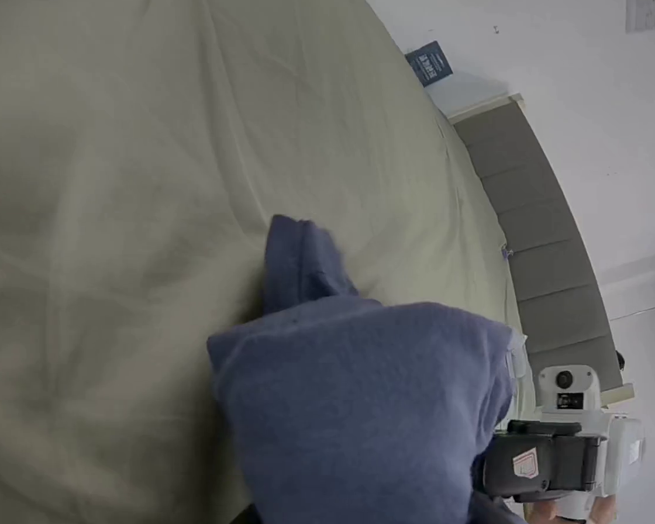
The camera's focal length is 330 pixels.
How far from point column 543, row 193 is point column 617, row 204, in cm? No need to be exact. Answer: 178 cm.
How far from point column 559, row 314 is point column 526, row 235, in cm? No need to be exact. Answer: 28 cm.
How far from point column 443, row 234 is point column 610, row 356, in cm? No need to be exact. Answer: 77 cm.
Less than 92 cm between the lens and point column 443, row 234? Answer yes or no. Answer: Yes.
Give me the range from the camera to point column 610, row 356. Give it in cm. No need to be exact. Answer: 69 cm.
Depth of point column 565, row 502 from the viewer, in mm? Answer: 169 mm.
